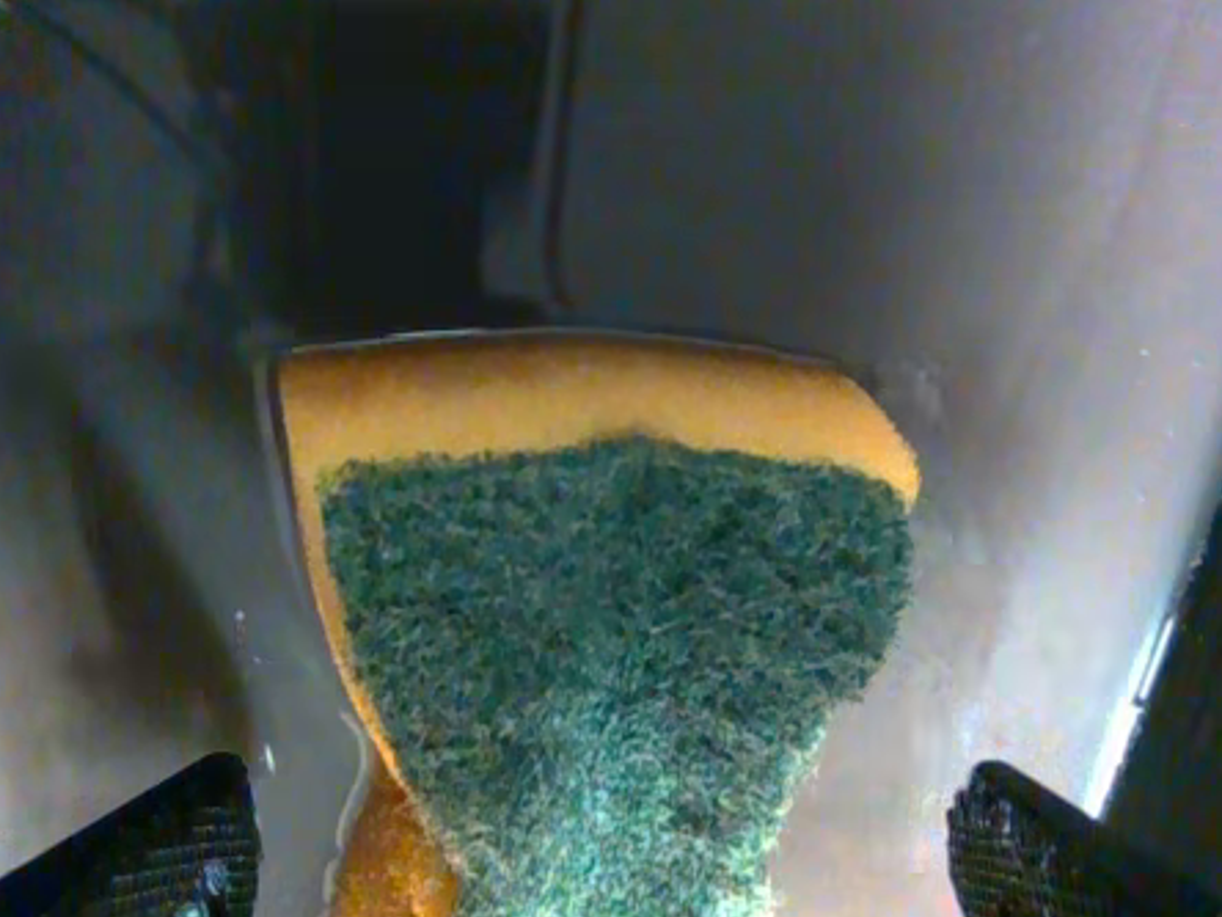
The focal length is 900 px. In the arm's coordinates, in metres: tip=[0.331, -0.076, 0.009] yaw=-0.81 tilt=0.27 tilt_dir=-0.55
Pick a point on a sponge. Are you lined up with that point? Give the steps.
Sponge: pixel (604, 510)
Spot straight below the gripper: (600, 805)
Error right in the image: about -0.002 m
Error up in the image: about 0.036 m
Image right, in the arm's axes = (cos(yaw), sin(yaw)) = (cos(-0.81), sin(-0.81)) = (0.689, -0.724)
Image up, in the arm's axes = (-sin(yaw), cos(yaw)) = (0.724, 0.689)
Move = error right * image right + error up * image up = -0.002 * (0.689, -0.724) + 0.036 * (0.724, 0.689) = (0.025, 0.026) m
New position = tip + move = (0.331, -0.076) + (0.025, 0.026) = (0.356, -0.050) m
Length of the move = sqrt(0.025^2 + 0.026^2) = 0.036 m
Lined up (within 0.02 m)? 0.036 >= 0.02, so no
